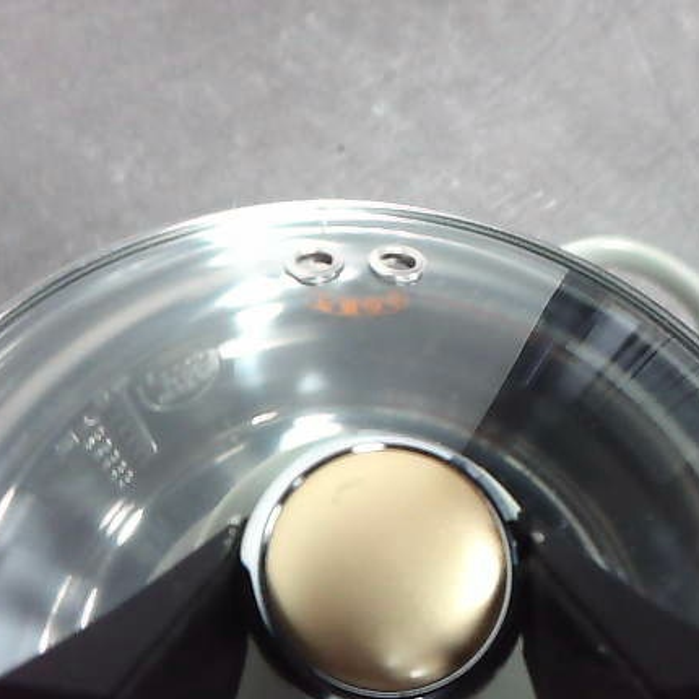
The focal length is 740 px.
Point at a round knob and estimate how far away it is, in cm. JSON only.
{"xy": [387, 553], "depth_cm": 10.7}
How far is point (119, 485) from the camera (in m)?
0.20
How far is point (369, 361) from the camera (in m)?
0.21
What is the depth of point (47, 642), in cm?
18.7
